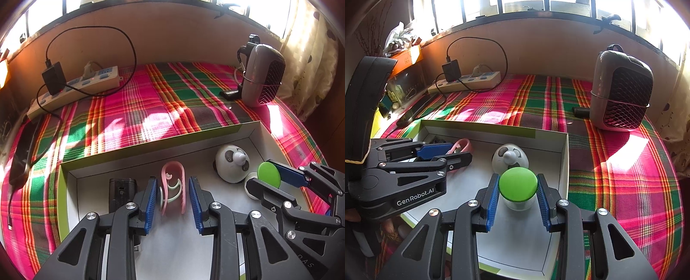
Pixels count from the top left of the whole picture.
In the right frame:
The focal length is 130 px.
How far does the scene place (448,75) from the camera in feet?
1.097

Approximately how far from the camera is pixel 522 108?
24.4cm

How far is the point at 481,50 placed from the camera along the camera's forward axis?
35.4cm

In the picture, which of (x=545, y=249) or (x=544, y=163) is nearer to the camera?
(x=545, y=249)

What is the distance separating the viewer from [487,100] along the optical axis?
0.907 ft

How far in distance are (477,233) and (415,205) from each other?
2.75 inches

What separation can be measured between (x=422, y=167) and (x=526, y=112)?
7.38 inches

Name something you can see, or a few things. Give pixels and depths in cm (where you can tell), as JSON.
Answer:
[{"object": "shallow white box", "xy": [564, 155]}, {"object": "green-lidded jar", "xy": [518, 185], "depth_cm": 10.6}, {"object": "white panda-faced dome", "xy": [510, 158], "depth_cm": 13.9}, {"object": "grey heater", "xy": [622, 91], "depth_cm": 12.8}]

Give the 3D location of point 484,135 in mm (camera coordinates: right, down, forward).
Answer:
(-44, -12, 177)

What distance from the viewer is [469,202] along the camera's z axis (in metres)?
0.078

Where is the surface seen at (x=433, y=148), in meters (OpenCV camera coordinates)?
(-0.105, 0.005, 0.143)

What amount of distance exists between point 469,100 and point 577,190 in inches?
11.13

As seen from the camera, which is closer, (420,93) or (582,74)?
(582,74)

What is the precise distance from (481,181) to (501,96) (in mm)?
206

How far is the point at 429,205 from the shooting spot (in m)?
0.126

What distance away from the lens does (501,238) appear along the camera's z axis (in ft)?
0.340

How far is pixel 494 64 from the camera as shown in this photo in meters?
0.386

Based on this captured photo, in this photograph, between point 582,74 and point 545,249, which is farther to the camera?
point 582,74
